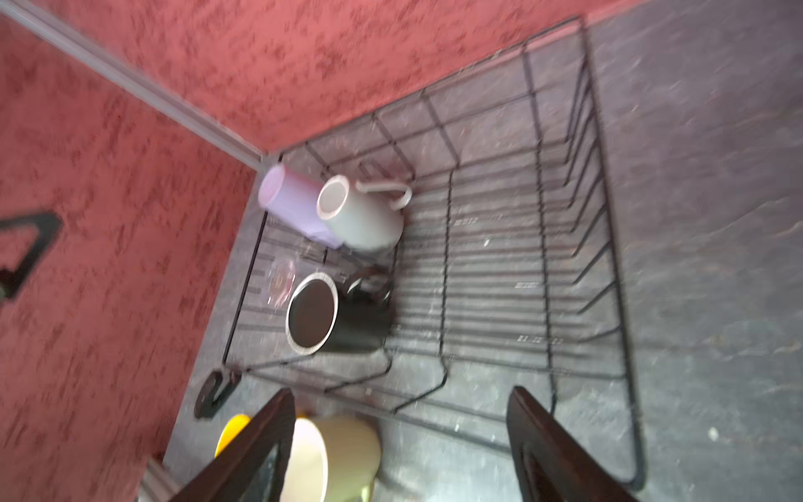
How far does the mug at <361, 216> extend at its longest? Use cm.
It's 11.6 centimetres long.
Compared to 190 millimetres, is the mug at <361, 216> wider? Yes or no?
No
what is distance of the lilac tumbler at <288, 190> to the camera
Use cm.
It's 37.7 centimetres away.
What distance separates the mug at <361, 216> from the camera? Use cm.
34.1 centimetres or so.
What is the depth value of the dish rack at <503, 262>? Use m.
Estimated at 0.335 metres.
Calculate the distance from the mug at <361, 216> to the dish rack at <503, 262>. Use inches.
Close to 7.0 inches.
